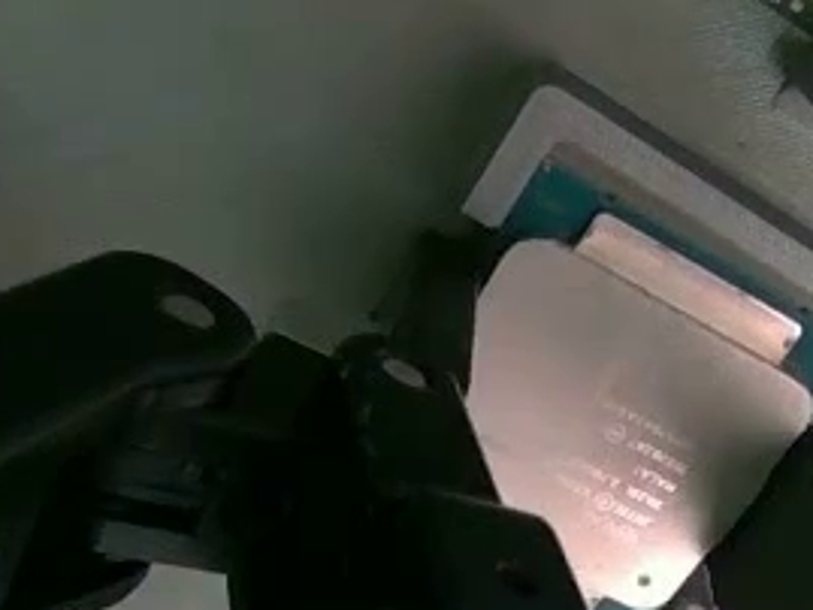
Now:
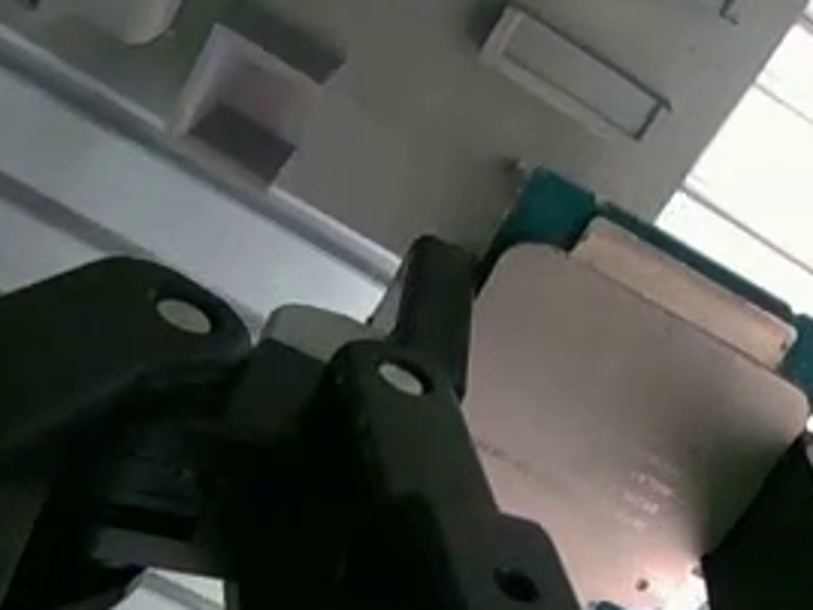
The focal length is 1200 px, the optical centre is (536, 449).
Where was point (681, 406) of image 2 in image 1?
moved
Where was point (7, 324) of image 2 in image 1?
on the gripper
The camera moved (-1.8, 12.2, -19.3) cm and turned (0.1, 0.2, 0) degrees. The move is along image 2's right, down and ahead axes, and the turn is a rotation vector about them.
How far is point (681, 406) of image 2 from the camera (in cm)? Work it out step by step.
Match in image 1: it moved, so can't triangulate
Depth by eye ≈ 14.1 cm
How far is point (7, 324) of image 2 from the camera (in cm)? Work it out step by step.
Match in image 1: it moves with the camera, so can't triangulate
Depth by eye ≈ 9.2 cm
